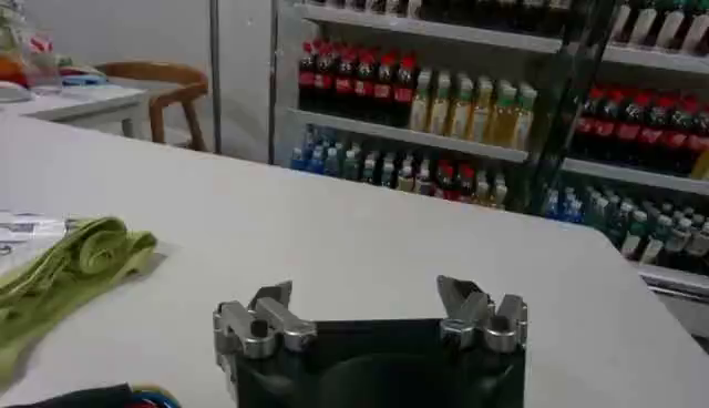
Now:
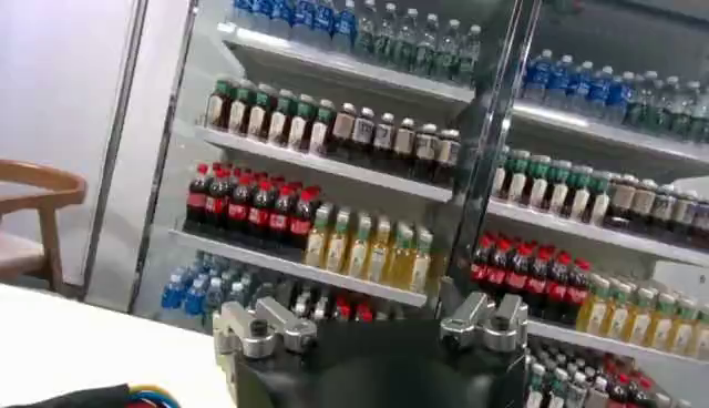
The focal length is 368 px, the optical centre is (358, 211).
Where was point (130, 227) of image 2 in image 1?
[244, 111]
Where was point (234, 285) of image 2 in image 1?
[347, 153]
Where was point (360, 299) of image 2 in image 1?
[461, 160]
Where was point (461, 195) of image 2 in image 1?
[573, 44]
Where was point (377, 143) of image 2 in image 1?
out of view
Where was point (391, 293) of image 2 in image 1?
[493, 151]
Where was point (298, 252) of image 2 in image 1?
[403, 119]
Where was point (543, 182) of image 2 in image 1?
[678, 15]
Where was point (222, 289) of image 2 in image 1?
[337, 158]
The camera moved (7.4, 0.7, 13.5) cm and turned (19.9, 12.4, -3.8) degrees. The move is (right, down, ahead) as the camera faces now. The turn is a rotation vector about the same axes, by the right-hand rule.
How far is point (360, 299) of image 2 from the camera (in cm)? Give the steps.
Match in image 1: (461, 160)
Lens distortion: small
Without the rotation = (461, 160) rotated by (-19.9, -12.4, 3.8) degrees = (378, 293)
Shift in x = 378 - 360 = 18 px
Pixels from centre = 378 - 358 = 20 px
Depth = (focal length × move right - pixels from centre × move ahead) / shift = (368 × 7.4 - 20 × 13.5) / 18 = (2723.2 - 270) / 18 = 2453.2 / 18 = 136.3 cm
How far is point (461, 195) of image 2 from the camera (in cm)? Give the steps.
Match in image 1: (573, 44)
Lens distortion: small
Without the rotation = (573, 44) rotated by (-19.9, -12.4, 3.8) degrees = (469, 200)
Shift in x = 469 - 461 = 8 px, too small to triangulate
Estimated depth ≈ 113.8 cm
